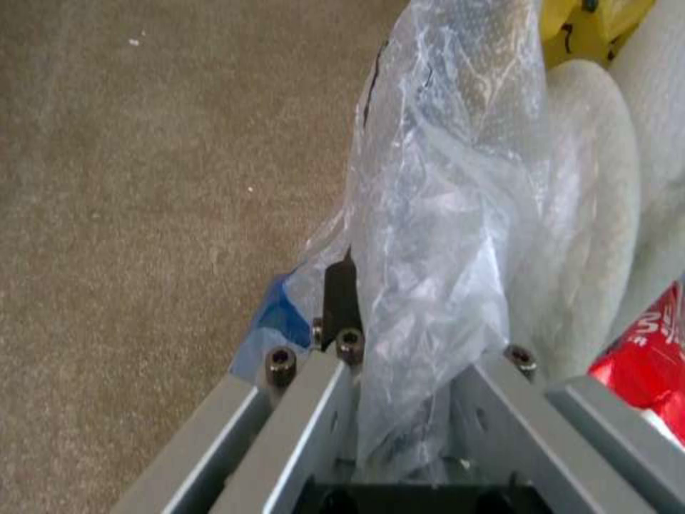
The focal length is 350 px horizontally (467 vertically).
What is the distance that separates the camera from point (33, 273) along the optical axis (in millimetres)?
320

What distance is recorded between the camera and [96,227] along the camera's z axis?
1.157 feet

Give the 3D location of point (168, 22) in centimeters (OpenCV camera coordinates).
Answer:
(-25.1, -25.9, 50.3)

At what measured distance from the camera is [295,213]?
16.53 inches

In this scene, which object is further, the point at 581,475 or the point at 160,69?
the point at 160,69

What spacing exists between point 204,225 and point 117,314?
0.352ft

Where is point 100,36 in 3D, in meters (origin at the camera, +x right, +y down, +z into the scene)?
(-0.321, -0.222, 0.459)

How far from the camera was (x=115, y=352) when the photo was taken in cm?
31.0

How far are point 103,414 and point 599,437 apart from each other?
34.0 centimetres

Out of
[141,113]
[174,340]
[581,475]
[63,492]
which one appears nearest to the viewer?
[581,475]

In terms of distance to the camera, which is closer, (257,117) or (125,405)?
(125,405)

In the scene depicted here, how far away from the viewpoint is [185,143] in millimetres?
421

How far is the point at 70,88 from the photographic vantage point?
1.357 feet

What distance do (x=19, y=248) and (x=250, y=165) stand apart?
233 millimetres

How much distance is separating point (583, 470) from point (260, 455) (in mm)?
60

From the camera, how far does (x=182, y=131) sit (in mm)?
429

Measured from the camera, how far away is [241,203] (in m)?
0.41
